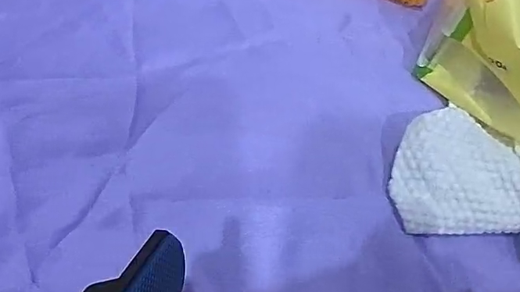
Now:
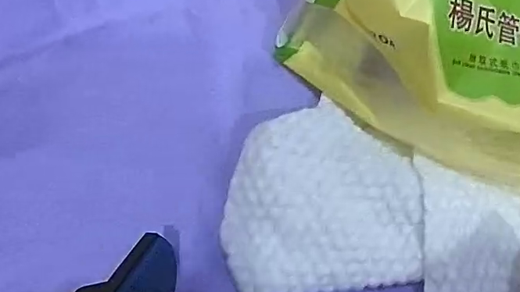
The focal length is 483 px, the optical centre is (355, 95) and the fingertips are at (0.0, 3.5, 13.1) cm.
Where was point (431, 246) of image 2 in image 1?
out of view
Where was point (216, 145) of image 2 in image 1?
[376, 132]
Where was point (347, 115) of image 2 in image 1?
[470, 116]
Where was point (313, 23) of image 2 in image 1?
[446, 51]
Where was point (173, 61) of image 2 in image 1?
[339, 71]
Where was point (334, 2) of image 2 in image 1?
[462, 37]
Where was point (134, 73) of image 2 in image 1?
[311, 77]
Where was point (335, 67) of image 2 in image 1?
[461, 83]
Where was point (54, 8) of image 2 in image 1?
[234, 24]
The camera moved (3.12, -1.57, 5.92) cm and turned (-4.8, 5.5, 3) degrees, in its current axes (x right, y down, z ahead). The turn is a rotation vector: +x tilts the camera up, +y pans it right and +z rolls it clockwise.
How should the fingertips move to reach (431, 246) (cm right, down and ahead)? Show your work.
Same point in image 1: out of view, so can't triangulate
Depth: about 12.3 cm
Right of the camera: about 2.0 cm
Down from the camera: about 4.0 cm
Offset = (right, down, depth) - fingertips = (2.0, 4.0, 12.3) - (0.0, 3.5, 13.1) = (2.0, 0.5, -0.8) cm
Would closing now pinch that exact spot? maybe
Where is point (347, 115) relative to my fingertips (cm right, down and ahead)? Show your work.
Same point in image 1: (470, 116)
Lens distortion: small
Without the rotation = (470, 116) rotated by (4.8, -5.5, -3) degrees = (422, 71)
Disparity in x = 422 - 347 = 75 px
Pixels from centre = 422 - 355 = 67 px
Depth = (focal length * move right - pixels from centre * move ahead) / disparity = (483 * 3.12 - 67 * 5.92) / 75 = (1506.96 - 396.64) / 75 = 1110.32 / 75 = 14.8 cm
Right of the camera = (x - centre x) * depth / focal length = (347 - 355) * 14.8 / 483 = -0.2 cm
Down from the camera = (y - centre y) * depth / focal length = (115 - 95) * 14.8 / 483 = 0.6 cm
Offset = (right, down, depth) - fingertips = (-0.2, 0.6, 14.8) - (0.0, 3.5, 13.1) = (-0.2, -2.9, 1.7) cm
Would closing now pinch that exact spot? no
